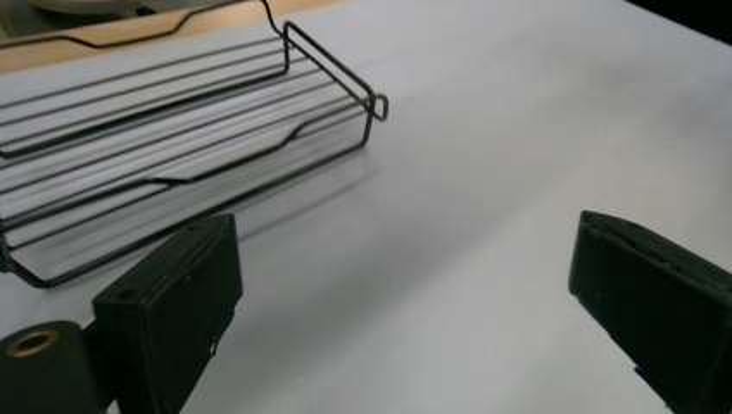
Q1. How much distance separates the camera from the spot at (64, 42)? In centimetres, please. Number only.
A1. 33.8

Q2. 20 cm — is the spot at (187, 354) closer than that to the camera?
A2. Yes.

Q3. camera distance: the spot at (99, 62) less than the spot at (672, 57)?
A3. Yes.

